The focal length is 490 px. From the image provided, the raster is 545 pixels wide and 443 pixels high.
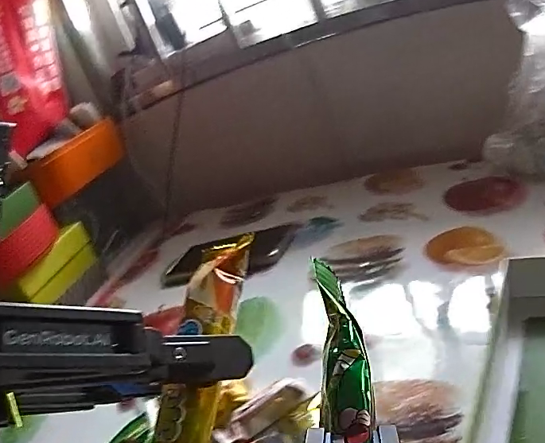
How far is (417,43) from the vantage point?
600 mm

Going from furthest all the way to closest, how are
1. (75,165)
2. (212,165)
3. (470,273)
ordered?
(212,165), (75,165), (470,273)

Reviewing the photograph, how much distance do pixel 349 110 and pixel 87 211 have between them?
1.447 feet

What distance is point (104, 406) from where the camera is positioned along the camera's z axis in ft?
1.371

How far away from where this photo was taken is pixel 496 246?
39.7 cm

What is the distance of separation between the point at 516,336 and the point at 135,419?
0.301 m

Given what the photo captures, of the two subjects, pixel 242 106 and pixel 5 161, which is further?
pixel 242 106

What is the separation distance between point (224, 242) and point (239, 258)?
40.4cm

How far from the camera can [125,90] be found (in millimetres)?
838

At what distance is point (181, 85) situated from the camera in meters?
0.784

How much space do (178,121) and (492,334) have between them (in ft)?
2.098

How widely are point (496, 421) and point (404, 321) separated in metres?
0.127

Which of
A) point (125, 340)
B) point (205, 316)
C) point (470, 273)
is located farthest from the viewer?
point (470, 273)

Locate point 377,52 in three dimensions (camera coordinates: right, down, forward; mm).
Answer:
(134, -233, 628)

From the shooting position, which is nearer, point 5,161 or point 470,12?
point 5,161

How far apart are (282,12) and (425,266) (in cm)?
45.8

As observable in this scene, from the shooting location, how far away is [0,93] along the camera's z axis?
0.691 metres

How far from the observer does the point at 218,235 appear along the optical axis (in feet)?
2.248

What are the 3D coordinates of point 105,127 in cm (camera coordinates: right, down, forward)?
(-28.4, -16.6, 79.2)

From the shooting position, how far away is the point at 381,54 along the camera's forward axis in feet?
2.057

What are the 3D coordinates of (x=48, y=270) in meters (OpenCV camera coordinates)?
(-0.321, 0.057, 0.644)

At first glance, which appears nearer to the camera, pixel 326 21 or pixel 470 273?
pixel 470 273

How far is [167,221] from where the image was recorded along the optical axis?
0.842m
